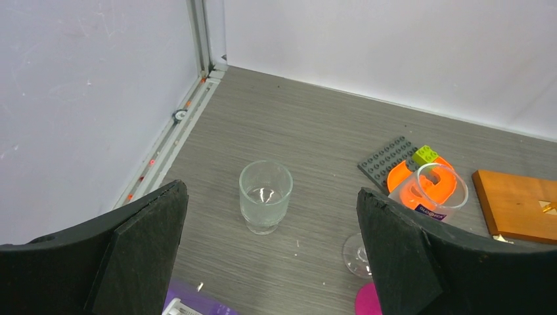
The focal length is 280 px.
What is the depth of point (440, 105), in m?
0.629
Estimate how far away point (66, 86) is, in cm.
33.7
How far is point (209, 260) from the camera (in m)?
0.406
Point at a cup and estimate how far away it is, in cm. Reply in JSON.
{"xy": [432, 191], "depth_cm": 26.6}
